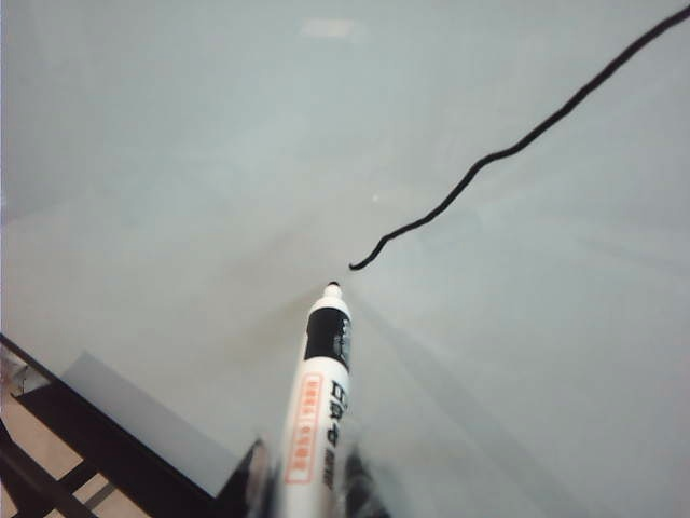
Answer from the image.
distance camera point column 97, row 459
42.2 centimetres.
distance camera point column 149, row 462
42.2 centimetres.
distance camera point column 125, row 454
42.7 centimetres.
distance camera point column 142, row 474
41.2 centimetres.
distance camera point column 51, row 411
46.5 centimetres.
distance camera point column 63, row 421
45.5 centimetres.
